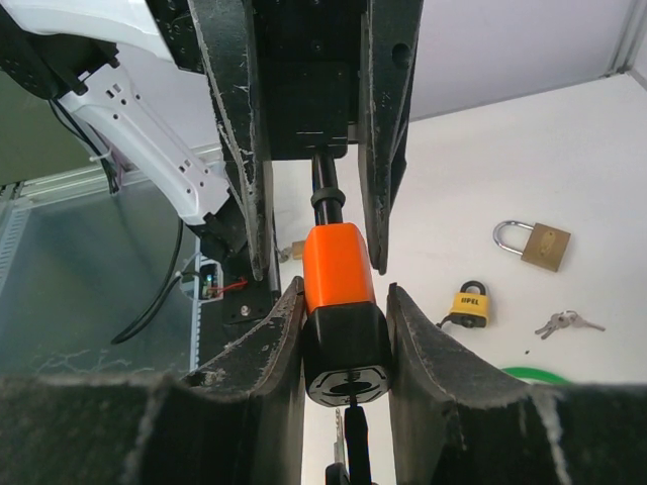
Prompt: what depth is the surface at <44, 75> at
Measure in m.
Response: Maybe 0.426 metres.

Prompt: How much more depth does the surface at <152, 213> have than the surface at <643, 334>? Measure in m.
Response: 0.294 metres behind.

Prompt: Determine whether the surface at <55, 54> is located at a distance greater than 0.18 metres from the camera. Answer yes or no.
Response: Yes.

Prompt: Compare the depth of the surface at <300, 372> and the surface at <632, 205>; which is closer to the camera?
Response: It looks like the surface at <300, 372> is nearer.

Prompt: does the surface at <320, 182> sit further than 0.19 metres away from the lens
Answer yes or no.
Response: No.

